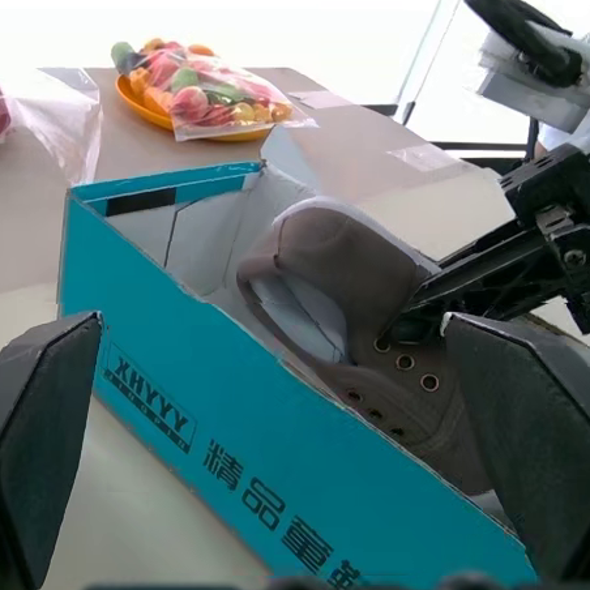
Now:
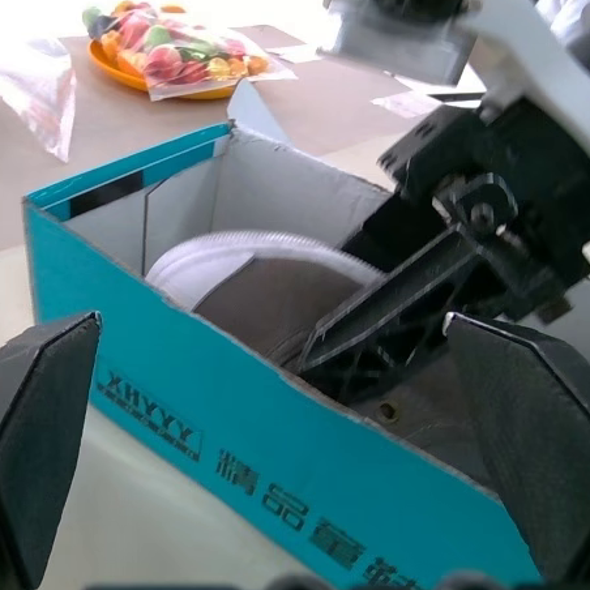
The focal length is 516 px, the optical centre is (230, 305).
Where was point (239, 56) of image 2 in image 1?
[264, 103]
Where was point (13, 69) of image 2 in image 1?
[45, 103]
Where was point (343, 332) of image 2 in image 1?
moved
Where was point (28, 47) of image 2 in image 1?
[59, 81]
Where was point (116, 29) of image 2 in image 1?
[145, 67]
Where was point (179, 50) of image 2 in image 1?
[206, 93]
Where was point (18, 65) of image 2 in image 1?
[50, 99]
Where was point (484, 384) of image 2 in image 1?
on the gripper
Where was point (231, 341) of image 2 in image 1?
moved
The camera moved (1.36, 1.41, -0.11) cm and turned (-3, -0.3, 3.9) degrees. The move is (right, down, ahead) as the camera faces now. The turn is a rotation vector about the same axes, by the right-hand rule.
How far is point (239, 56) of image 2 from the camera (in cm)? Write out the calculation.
In image 1: (264, 103)
Lens distortion: small
With the camera's turn undone = (264, 103) rotated by (3, 0.3, -3.9) degrees = (252, 69)
Shift in x = 252 - 239 = 13 px
Pixels from centre = 252 - 230 = 22 px
Depth = (focal length · move right - pixels from centre · move ahead) / shift = (516 · 1.36 - 22 · (-0.11)) / 13 = (701.76 - (-2.42)) / 13 = 704.18 / 13 = 54.2 cm
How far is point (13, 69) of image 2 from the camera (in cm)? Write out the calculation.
In image 1: (45, 103)
Lens distortion: small
With the camera's turn undone = (45, 103) rotated by (3, 0.3, -3.9) degrees = (30, 85)
Shift in x = 30 - 13 = 17 px
Pixels from centre = 30 - 230 = -200 px
Depth = (focal length · move right - pixels from centre · move ahead) / shift = (516 · 1.36 - (-200) · (-0.11)) / 17 = (701.76 - 22) / 17 = 679.76 / 17 = 40.0 cm
